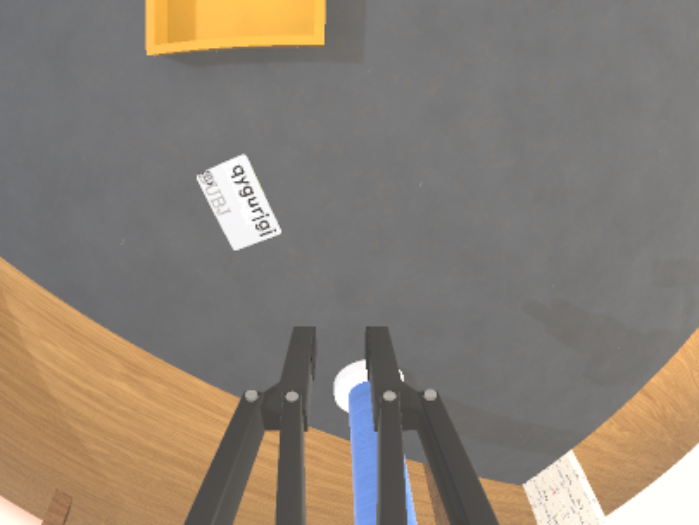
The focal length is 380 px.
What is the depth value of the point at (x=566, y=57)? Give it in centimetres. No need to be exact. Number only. 30
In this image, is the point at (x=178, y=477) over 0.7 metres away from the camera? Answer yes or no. Yes.
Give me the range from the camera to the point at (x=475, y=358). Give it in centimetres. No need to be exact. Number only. 47
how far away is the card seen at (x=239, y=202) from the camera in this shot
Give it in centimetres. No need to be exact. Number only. 35
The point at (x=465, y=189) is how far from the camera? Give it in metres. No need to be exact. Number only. 0.36
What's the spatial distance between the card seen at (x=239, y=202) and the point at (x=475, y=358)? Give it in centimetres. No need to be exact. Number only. 35
